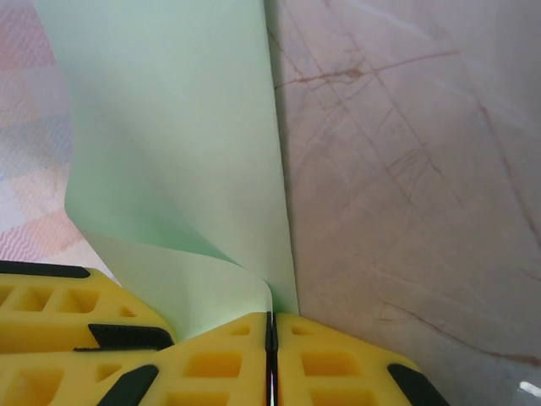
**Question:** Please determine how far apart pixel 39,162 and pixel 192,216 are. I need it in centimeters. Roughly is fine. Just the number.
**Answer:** 13

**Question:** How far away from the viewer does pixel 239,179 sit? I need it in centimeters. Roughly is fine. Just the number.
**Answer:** 8

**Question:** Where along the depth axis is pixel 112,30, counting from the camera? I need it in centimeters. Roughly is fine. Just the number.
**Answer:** 8

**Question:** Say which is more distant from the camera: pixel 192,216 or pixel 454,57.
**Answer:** pixel 192,216

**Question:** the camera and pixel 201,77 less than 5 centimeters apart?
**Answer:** no

